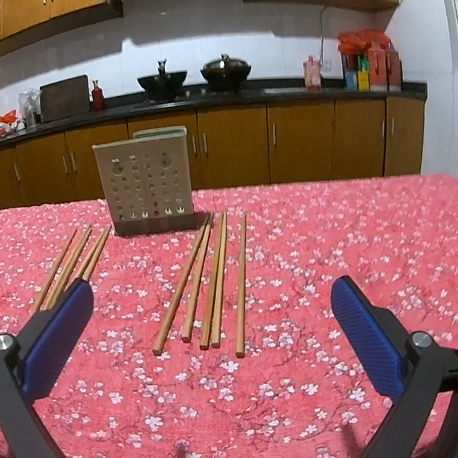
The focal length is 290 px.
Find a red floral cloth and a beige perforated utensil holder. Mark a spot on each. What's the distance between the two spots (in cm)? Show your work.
Red floral cloth: pixel (190, 422), depth ≈ 15.7 cm
Beige perforated utensil holder: pixel (143, 172), depth ≈ 39.3 cm
Gap in the image plane ≈ 21.2 cm
Depth gap = 39.3 - 15.7 = 23.6 cm
Straight-line distance = √(gap in the image plane² + depth gap²) = √(21.2² + 23.6²) = 31.7 cm
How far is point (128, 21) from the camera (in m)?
1.729
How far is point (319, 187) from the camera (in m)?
0.544
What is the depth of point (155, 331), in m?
0.244
